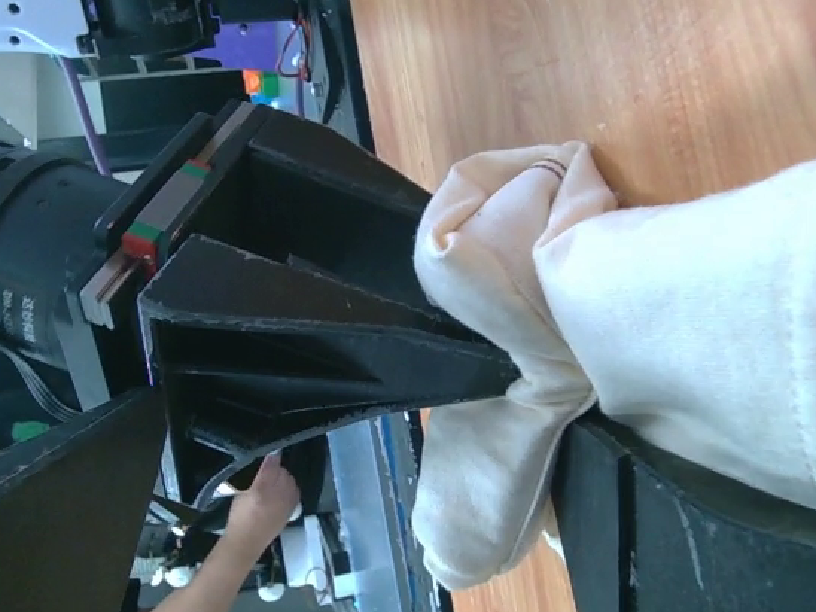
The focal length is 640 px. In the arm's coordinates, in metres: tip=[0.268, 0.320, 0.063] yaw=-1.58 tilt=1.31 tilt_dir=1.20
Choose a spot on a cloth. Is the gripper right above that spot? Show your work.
Cloth: pixel (775, 316)
Spot straight below the gripper: (350, 404)
Error right in the picture ≈ 0.067 m
Error up in the picture ≈ 0.055 m
Picture right, in the arm's axes = (cos(yaw), sin(yaw)) = (cos(-1.58), sin(-1.58)) = (-0.009, -1.000)
Picture up, in the arm's axes = (-sin(yaw), cos(yaw)) = (1.000, -0.009)
Move = error right × picture right + error up × picture up = 0.067 × (-0.009, -1.000) + 0.055 × (1.000, -0.009) = (0.054, -0.067) m
Target = tip + move = (0.268, 0.320) + (0.054, -0.067) = (0.322, 0.253) m
Distance to move = √(0.054² + (-0.067)²) = 0.086 m
Lined up (within 0.02 m)? 0.086 ≥ 0.02, so no
